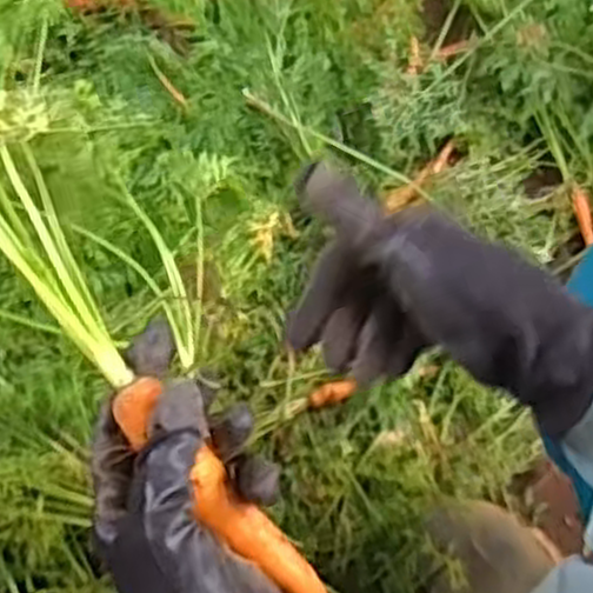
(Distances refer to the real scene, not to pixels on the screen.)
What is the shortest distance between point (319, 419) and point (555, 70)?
0.38 m

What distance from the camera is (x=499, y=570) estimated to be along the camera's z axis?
2.269 ft

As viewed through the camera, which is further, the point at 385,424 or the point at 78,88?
the point at 385,424

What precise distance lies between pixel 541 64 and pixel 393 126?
150 mm

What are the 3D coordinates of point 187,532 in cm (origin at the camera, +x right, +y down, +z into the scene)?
(-4.5, 9.8, 40.6)

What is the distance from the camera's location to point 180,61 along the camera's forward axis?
745mm

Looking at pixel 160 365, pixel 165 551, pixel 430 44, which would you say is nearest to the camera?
pixel 165 551

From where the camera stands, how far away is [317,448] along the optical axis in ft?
2.52

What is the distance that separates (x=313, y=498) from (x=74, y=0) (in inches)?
17.92

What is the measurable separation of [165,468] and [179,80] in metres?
0.41

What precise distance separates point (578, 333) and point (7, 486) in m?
0.42

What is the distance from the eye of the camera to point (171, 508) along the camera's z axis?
408 millimetres

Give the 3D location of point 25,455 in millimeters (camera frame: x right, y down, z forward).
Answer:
(-186, 109, 675)

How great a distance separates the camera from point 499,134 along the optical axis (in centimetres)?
84.7

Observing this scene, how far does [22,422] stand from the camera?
0.69 meters

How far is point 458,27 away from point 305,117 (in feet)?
0.74

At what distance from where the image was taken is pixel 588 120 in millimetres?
820

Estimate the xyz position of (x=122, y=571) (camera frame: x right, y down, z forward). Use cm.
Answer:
(-7.3, 11.6, 41.6)

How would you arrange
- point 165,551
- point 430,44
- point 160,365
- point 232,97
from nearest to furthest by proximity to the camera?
point 165,551 → point 160,365 → point 232,97 → point 430,44

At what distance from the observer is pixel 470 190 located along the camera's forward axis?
805 mm

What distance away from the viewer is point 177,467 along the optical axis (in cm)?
41.8

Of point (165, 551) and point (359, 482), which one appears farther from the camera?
point (359, 482)

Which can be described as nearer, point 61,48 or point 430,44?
point 61,48
